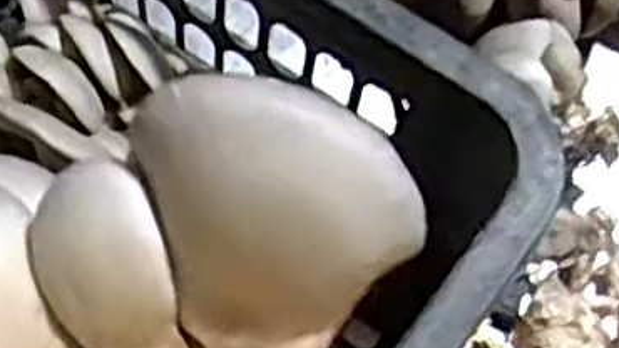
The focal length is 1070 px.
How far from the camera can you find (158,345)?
0.199 m

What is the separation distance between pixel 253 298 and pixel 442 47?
19.1 centimetres

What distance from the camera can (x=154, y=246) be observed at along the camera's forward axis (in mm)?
192

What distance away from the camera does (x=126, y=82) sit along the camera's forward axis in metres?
0.427

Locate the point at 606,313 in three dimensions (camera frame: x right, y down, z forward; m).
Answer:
(0.130, 0.061, 0.498)

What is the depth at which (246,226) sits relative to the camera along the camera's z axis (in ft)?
0.617

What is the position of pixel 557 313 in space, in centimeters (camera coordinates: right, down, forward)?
(10.3, 5.8, 46.8)

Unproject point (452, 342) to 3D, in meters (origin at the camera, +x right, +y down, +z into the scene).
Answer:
(0.042, 0.050, 0.329)

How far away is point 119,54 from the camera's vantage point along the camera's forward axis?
0.425m

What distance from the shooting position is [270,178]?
7.26 inches

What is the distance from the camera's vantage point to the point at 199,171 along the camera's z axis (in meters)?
0.185

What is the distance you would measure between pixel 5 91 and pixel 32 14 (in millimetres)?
42

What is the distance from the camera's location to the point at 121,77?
42.7 cm

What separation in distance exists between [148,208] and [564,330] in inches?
12.13

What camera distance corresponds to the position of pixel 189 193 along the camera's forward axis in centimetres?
18.6
